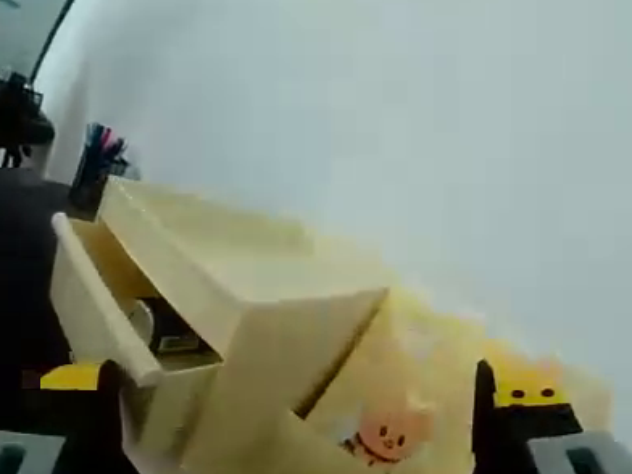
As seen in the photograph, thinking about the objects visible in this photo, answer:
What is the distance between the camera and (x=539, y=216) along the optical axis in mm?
238

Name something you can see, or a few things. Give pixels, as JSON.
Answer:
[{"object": "open drawer", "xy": [120, 307]}]

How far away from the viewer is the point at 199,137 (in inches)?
18.13

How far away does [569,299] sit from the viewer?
0.219 m

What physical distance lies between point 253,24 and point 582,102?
441mm

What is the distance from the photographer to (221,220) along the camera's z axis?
0.230 meters

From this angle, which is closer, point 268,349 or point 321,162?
point 268,349

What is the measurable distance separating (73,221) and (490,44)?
1.222 ft

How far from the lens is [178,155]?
48.5 centimetres

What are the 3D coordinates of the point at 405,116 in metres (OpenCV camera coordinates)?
(0.087, -0.113, 0.305)

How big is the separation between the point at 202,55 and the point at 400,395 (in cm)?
54.9

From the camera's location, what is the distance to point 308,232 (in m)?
0.352

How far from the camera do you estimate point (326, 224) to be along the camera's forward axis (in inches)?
13.48

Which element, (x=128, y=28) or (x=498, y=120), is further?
(x=128, y=28)

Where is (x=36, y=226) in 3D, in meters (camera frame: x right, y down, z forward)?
(-0.360, -0.005, 0.334)

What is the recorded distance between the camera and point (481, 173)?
266 mm

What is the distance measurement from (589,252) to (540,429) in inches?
8.89

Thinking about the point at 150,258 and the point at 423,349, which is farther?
the point at 423,349
